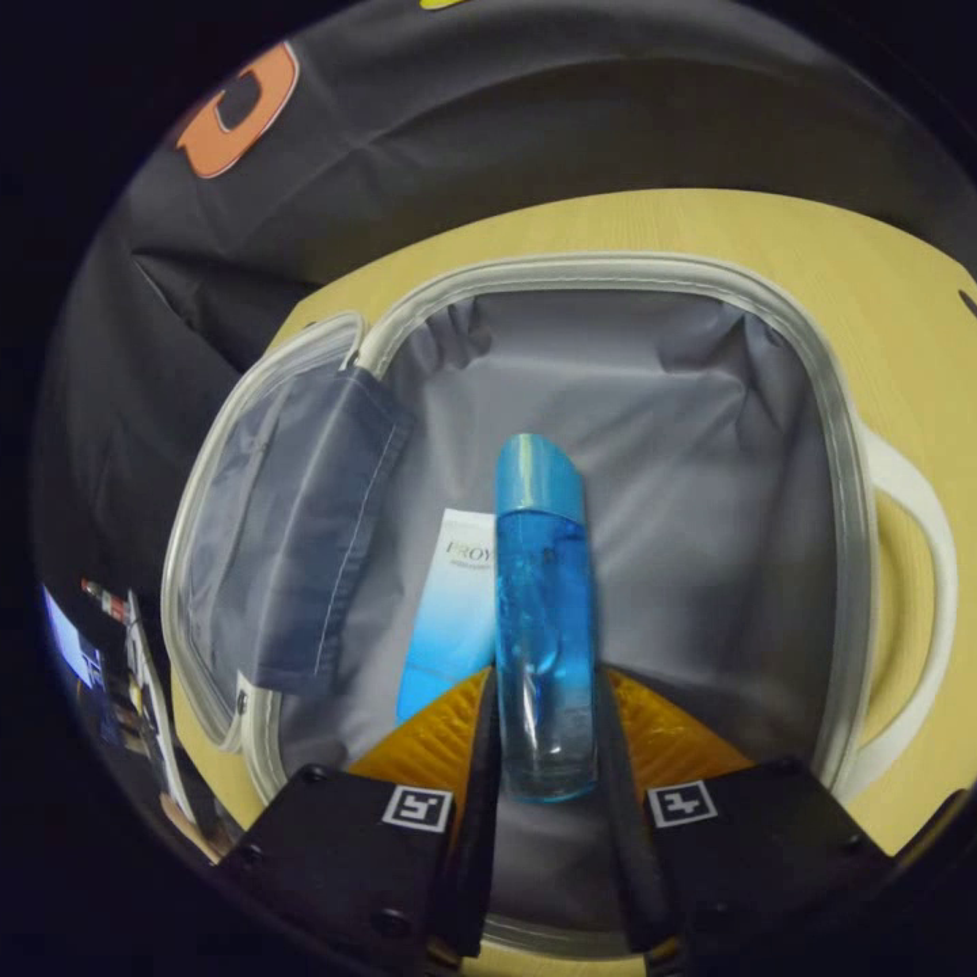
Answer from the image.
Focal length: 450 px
What's the grasp width for the blue bottle located at (542, 597)? In cm, please. Round it. Digits only.
Answer: 4
I want to know how far the blue bottle located at (542, 597) is from the camera. In cm, please. Round it. Digits only.
Answer: 16
